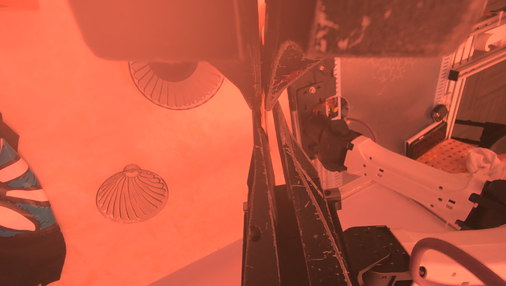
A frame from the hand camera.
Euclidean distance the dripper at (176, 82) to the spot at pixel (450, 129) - 91.3 centimetres.
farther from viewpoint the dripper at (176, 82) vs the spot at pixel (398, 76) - The spot at pixel (398, 76).
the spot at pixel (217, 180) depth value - 58.1 centimetres.
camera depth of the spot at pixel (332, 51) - 3.3 centimetres.
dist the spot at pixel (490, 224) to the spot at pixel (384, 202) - 43.2 centimetres.
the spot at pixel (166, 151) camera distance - 50.2 centimetres.
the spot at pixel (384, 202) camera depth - 76.5 centimetres.
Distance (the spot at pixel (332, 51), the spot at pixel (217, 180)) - 56.5 centimetres.
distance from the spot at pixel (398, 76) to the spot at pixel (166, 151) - 59.2 centimetres.
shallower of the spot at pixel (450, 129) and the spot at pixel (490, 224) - The spot at pixel (490, 224).
